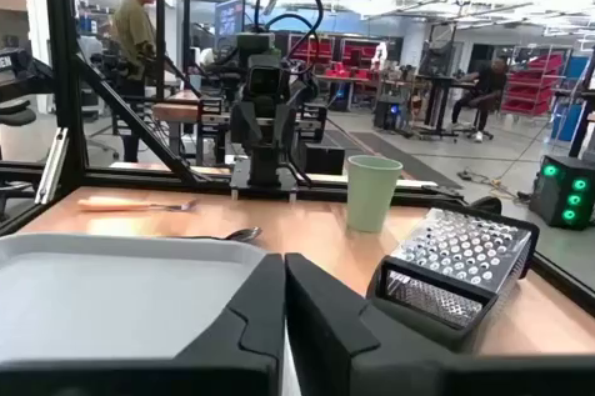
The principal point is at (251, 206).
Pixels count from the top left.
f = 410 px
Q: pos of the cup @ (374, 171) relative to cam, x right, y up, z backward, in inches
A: (7.4, 2.0, -24.2)
